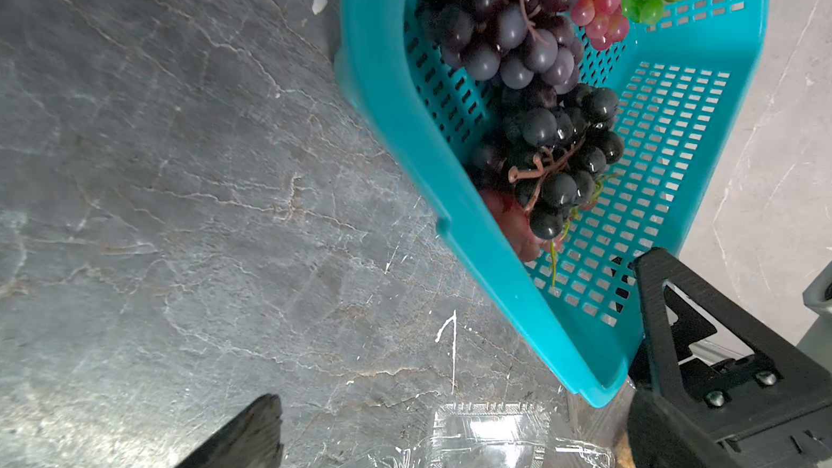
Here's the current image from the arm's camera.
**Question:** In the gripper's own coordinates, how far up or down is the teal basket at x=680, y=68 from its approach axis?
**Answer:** Up: 5.3 cm

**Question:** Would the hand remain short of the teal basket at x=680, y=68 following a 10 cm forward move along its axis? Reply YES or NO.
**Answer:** YES

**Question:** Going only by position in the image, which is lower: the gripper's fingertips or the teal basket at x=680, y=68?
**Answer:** The gripper's fingertips

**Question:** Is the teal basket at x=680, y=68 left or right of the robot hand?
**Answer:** Right

